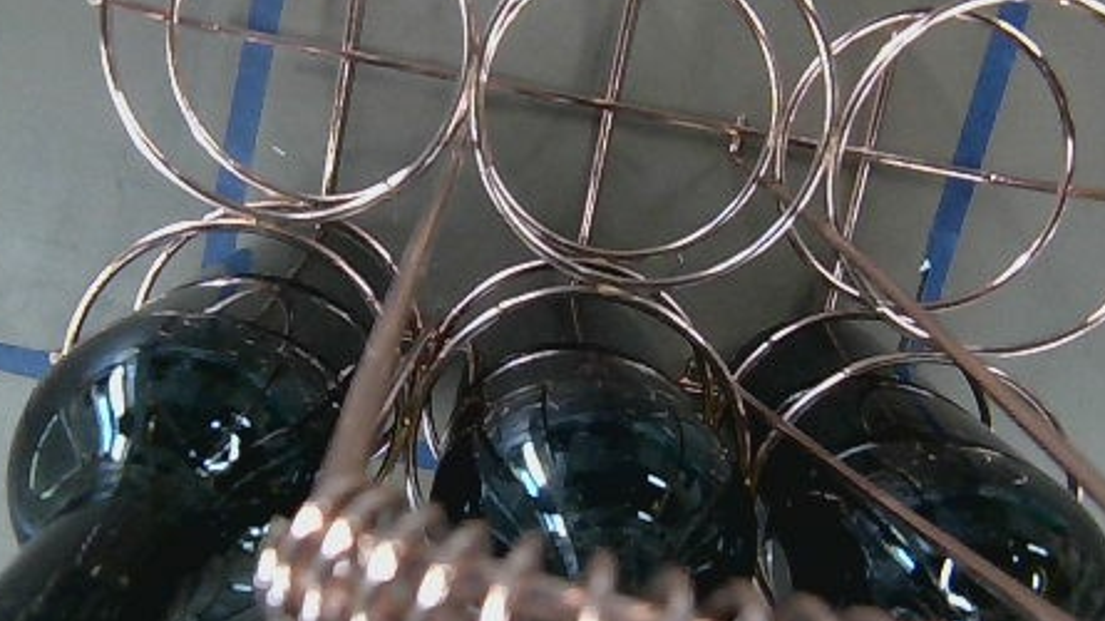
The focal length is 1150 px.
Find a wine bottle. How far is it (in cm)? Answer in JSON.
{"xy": [175, 433], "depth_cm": 21.7}
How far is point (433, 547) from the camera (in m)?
0.080
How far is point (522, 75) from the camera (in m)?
0.377
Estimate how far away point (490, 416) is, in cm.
25.4
